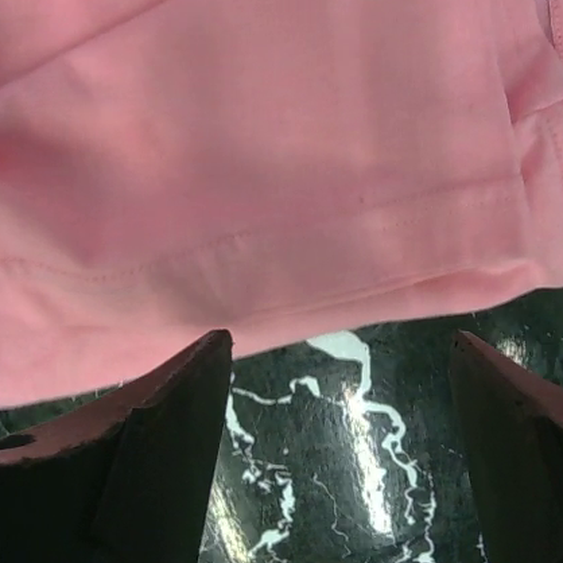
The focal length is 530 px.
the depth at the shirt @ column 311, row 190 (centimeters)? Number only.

14.8

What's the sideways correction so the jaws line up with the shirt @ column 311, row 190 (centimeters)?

left 0.7

